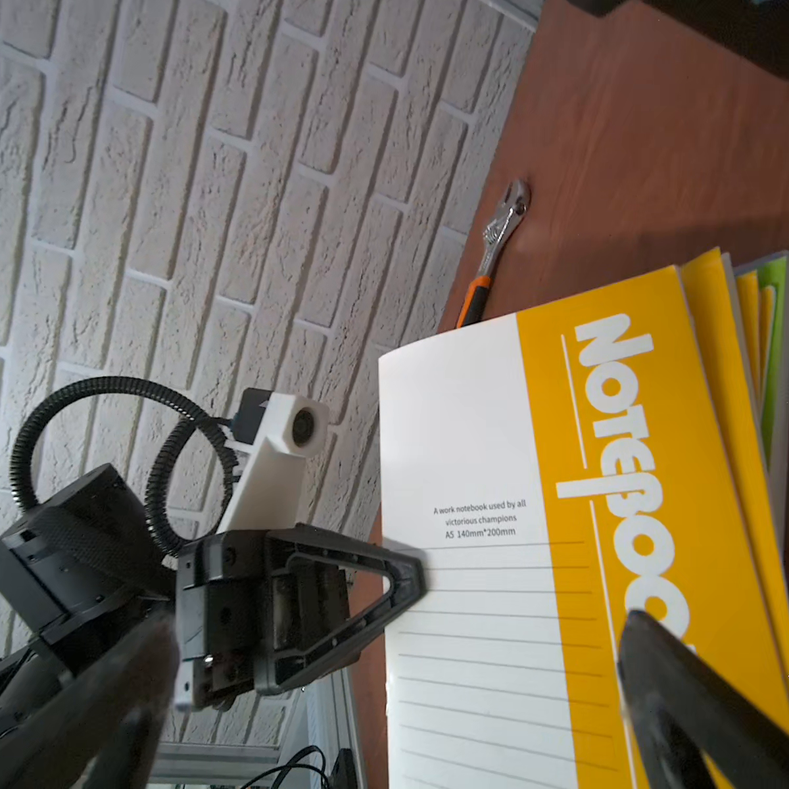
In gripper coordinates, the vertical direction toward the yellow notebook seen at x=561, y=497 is down.
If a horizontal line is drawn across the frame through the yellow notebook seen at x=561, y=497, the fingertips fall below it.
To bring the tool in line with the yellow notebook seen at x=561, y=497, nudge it right.
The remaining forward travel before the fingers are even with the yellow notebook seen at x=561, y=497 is 8 centimeters.
